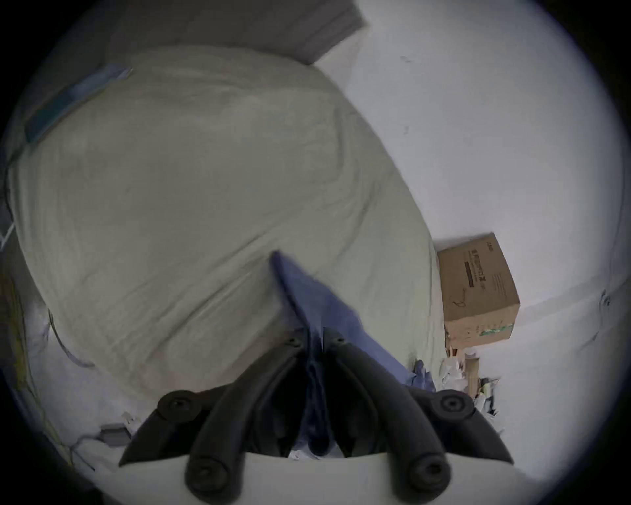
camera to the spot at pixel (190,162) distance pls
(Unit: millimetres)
142 mm
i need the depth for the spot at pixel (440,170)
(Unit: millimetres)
856 mm
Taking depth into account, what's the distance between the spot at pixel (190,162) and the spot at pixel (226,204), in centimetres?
5.9 cm
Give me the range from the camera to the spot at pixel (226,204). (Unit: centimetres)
16.6 cm
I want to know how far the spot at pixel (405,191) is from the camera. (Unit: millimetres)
847 mm
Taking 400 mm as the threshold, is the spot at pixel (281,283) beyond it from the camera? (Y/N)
N
